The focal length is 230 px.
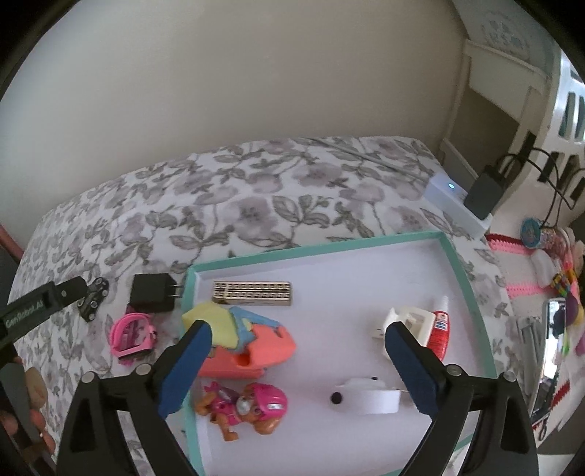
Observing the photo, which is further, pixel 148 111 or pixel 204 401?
pixel 148 111

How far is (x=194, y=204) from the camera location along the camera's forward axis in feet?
1.031

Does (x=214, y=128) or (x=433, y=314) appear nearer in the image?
(x=433, y=314)

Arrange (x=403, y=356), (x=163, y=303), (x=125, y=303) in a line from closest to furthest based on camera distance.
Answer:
1. (x=403, y=356)
2. (x=163, y=303)
3. (x=125, y=303)

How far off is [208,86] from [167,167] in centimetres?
18.7

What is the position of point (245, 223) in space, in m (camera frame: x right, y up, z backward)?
(-0.065, 0.045, -0.282)

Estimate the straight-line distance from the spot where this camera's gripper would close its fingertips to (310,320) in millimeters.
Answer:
87

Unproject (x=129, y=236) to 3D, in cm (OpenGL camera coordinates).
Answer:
(-27.1, 3.6, -29.1)

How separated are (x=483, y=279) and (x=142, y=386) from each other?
0.342 meters

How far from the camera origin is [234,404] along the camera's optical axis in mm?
151

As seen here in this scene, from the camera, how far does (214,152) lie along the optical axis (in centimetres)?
39.3

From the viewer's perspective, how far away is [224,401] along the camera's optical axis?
0.152m

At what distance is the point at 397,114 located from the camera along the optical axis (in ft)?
1.247

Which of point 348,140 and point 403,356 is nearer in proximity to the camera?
point 403,356

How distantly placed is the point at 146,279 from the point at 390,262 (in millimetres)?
281

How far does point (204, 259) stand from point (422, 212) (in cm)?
30.0

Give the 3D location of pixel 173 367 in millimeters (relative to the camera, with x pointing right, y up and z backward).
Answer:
(-46, -41, -68)

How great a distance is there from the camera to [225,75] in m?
0.306

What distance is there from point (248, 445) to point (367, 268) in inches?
8.57

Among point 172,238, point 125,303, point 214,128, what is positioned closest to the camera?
point 125,303

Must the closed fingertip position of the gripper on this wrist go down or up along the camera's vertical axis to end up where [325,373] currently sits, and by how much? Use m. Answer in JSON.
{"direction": "down", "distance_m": 0.067}

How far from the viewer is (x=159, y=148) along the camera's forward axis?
401 millimetres

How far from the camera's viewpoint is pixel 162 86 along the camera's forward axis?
294 mm

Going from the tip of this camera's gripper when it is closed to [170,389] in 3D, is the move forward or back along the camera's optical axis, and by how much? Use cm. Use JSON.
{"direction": "back", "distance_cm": 6.6}

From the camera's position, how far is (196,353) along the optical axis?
0.088 metres

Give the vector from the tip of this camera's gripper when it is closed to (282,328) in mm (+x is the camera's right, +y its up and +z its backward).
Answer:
(-13, -24, -58)

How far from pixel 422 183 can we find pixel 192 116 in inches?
17.93
